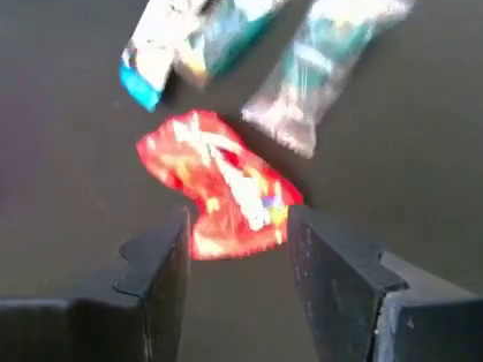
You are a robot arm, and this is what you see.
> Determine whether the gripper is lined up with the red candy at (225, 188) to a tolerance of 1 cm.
Nope
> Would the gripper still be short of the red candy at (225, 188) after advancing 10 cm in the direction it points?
Nope
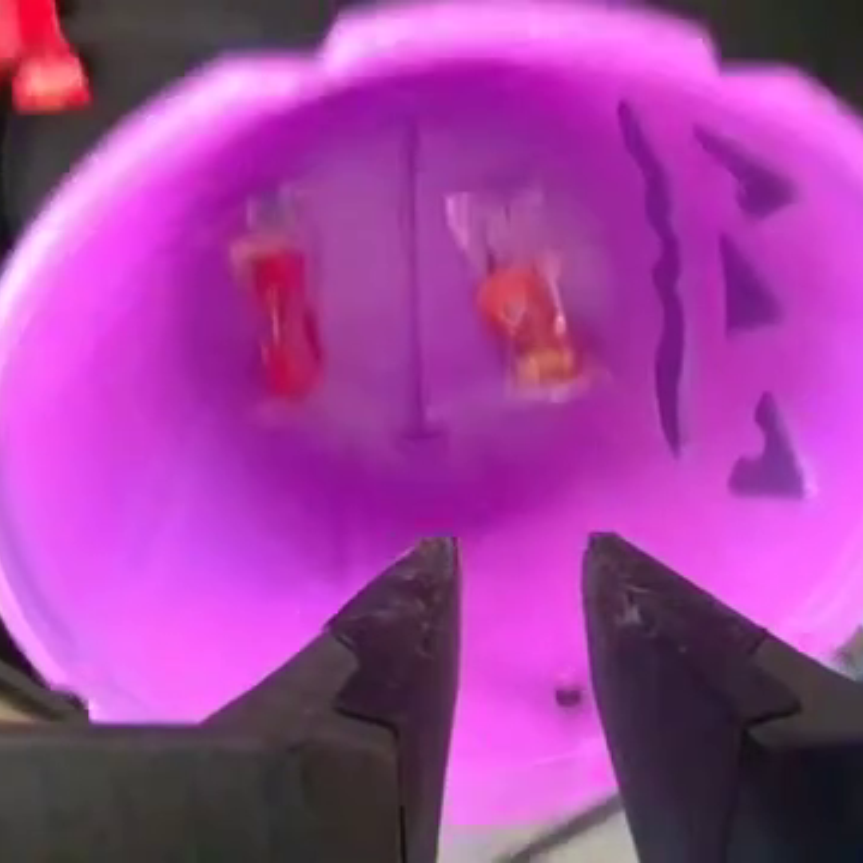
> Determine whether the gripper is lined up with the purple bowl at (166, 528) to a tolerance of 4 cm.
Nope
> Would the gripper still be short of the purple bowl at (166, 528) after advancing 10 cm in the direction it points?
Nope
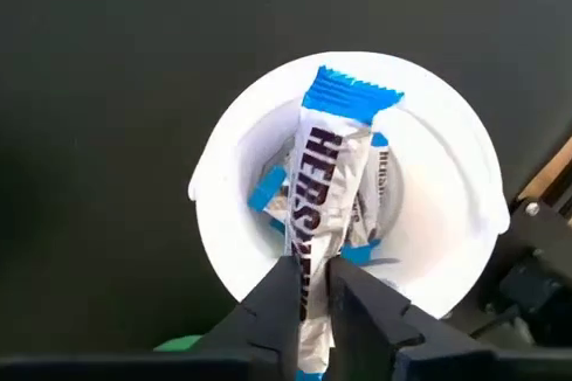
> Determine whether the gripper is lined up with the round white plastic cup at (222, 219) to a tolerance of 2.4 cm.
Nope
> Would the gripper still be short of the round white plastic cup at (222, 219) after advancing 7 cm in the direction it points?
Yep
